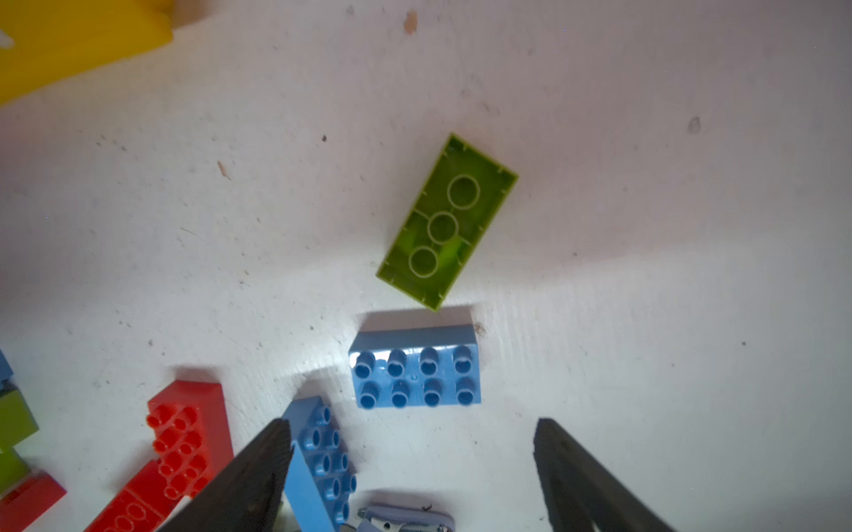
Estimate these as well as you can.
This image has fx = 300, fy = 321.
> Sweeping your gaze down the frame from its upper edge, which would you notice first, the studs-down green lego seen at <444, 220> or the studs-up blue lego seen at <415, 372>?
The studs-down green lego
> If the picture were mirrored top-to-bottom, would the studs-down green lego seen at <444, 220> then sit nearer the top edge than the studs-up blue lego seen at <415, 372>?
No
